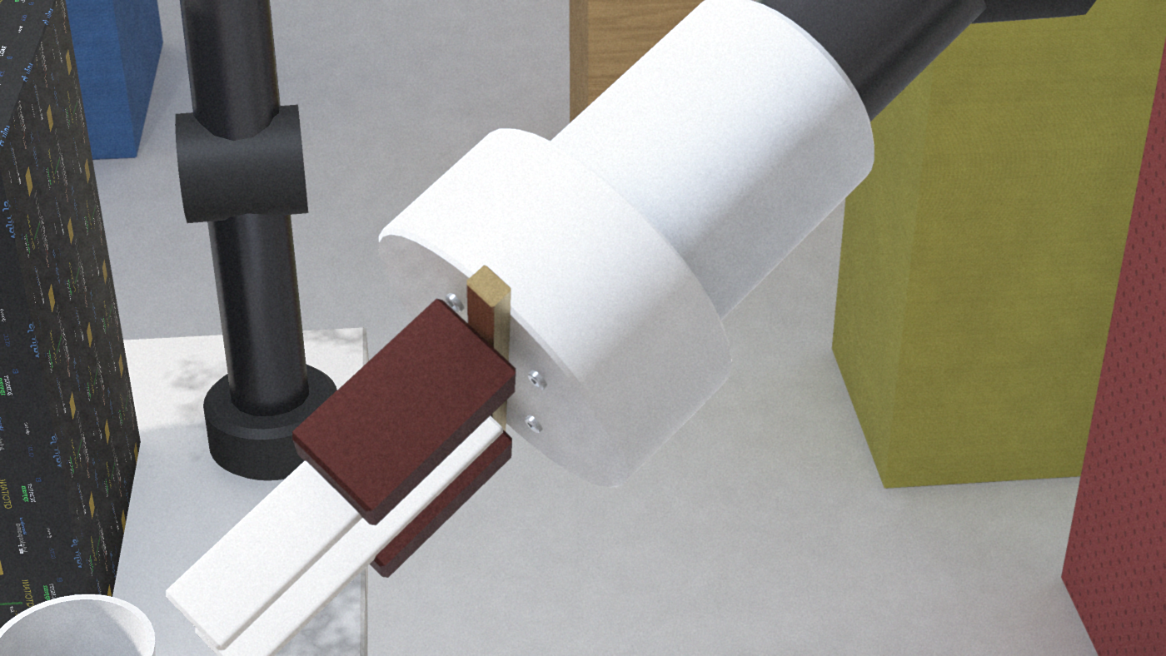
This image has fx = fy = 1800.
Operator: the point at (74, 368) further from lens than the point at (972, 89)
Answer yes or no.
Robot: No
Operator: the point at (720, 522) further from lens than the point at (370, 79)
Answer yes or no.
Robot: No
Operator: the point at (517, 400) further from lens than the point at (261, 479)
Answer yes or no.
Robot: No
